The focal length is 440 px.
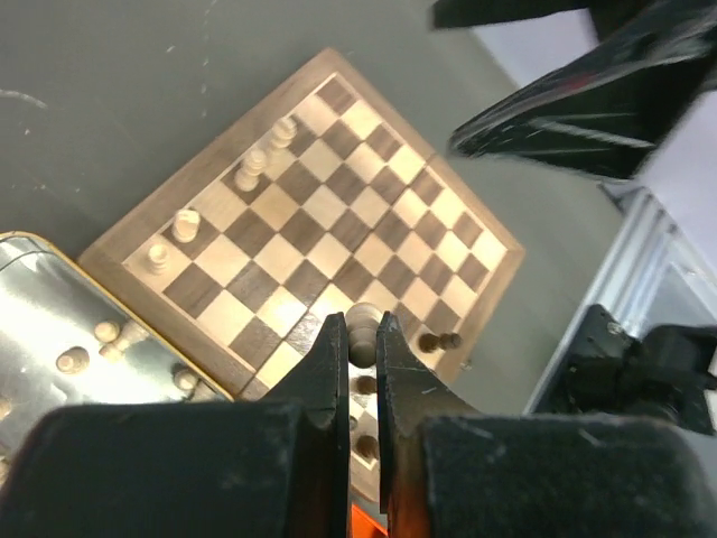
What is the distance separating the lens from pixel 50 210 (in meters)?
0.309

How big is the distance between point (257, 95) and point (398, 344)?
348mm

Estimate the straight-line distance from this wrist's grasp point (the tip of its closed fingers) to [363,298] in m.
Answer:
0.222

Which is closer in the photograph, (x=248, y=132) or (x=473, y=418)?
(x=473, y=418)

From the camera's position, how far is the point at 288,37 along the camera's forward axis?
419mm

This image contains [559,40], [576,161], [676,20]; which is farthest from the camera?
[559,40]

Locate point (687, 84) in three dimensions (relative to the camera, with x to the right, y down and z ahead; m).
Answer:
(0.109, -0.063, 0.146)

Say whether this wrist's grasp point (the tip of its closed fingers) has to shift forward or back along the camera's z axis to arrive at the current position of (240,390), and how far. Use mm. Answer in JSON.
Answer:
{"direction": "forward", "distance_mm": 166}

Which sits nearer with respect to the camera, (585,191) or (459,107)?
(459,107)

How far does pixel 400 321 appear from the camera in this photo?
38.2 cm

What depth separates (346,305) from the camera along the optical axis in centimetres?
36.3

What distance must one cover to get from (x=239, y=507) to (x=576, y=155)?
0.649ft

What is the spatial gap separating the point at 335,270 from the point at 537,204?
0.935 feet

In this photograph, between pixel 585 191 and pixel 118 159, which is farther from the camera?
pixel 585 191

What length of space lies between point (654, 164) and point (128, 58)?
63.0cm

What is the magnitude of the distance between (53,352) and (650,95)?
0.361 meters

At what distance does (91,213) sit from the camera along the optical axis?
1.049 ft

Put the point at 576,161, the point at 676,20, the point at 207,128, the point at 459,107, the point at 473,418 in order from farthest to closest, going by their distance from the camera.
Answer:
the point at 459,107, the point at 207,128, the point at 576,161, the point at 676,20, the point at 473,418

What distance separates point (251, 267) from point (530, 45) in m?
0.469

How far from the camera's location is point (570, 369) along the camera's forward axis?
1.551ft

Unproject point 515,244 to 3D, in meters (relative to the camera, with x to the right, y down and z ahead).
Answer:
(0.159, -0.026, 0.459)

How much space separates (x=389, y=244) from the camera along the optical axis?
1.286ft

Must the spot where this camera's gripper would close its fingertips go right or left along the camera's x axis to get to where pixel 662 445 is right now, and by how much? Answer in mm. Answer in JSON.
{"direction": "right", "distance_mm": 21}

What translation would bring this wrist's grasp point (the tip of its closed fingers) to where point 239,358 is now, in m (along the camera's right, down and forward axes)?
(-0.092, 0.045, 0.170)

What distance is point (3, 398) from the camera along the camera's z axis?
0.901ft

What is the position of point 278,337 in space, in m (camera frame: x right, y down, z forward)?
(-0.066, 0.052, 0.335)

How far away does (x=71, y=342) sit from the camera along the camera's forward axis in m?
0.295
